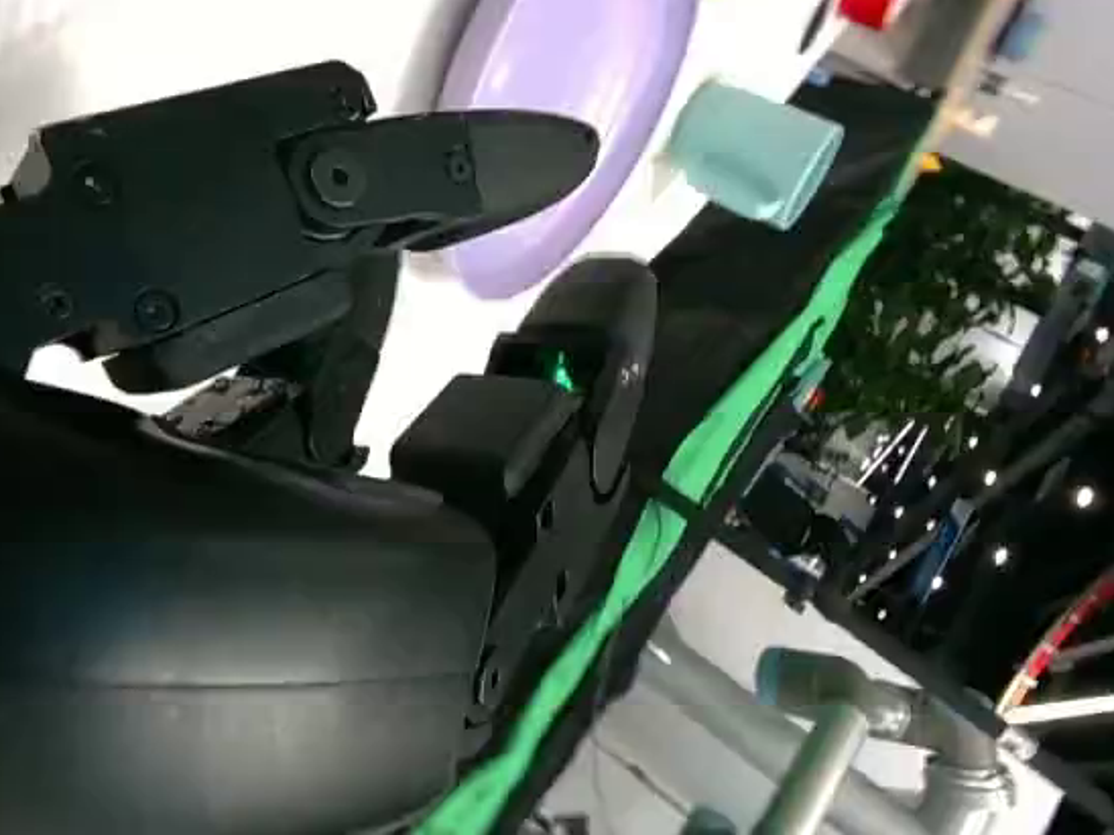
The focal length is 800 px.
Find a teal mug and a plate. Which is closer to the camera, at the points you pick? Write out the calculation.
Teal mug: pixel (743, 151), depth ≈ 53.0 cm
Plate: pixel (570, 63), depth ≈ 37.3 cm
Compare the depths: 37.3 < 53.0
Closer: plate
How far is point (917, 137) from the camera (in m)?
1.085
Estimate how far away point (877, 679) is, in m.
1.390
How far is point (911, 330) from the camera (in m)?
4.013
